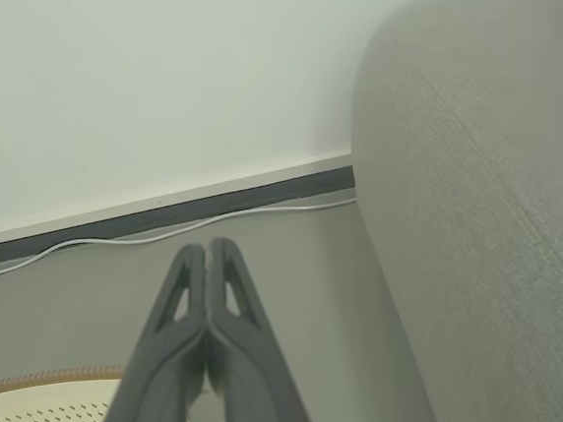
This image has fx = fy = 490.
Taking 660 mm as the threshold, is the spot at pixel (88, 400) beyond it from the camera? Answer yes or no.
No.
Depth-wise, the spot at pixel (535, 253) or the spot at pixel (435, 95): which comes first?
spot at pixel (535, 253)
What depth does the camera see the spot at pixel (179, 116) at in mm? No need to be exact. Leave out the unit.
713
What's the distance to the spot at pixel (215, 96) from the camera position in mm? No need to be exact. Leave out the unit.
701
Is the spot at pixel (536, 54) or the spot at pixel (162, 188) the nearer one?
spot at pixel (536, 54)
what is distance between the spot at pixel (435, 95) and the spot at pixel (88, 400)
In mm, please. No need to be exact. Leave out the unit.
423
